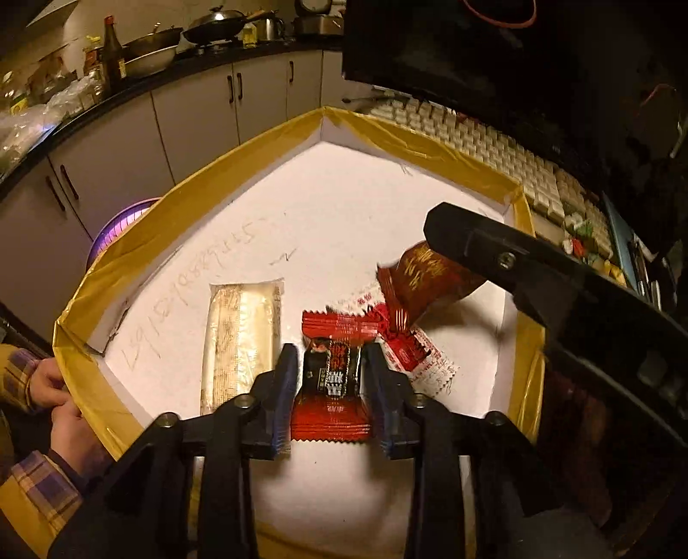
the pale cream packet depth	12 centimetres
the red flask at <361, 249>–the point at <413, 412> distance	no red flask in this image
